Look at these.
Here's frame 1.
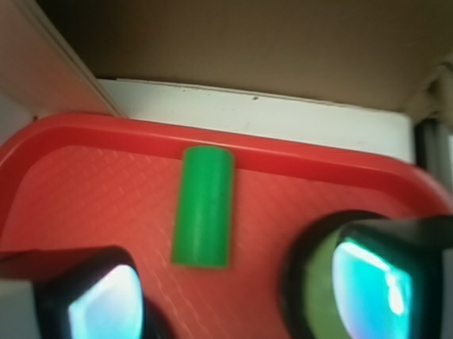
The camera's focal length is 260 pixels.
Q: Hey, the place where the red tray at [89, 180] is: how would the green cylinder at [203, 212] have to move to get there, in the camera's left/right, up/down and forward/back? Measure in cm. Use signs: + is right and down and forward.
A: (-8, -1, 4)
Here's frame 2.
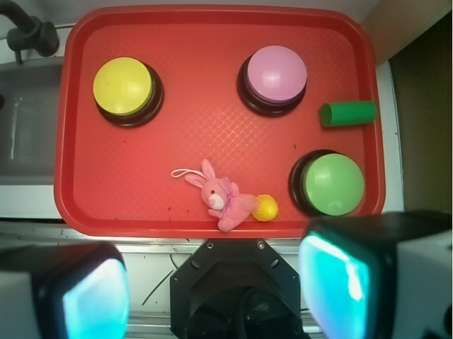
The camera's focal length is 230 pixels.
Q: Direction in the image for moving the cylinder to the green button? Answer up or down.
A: down
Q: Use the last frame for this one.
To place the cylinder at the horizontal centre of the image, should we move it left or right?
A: left
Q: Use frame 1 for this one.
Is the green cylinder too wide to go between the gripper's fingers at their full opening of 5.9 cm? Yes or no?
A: No
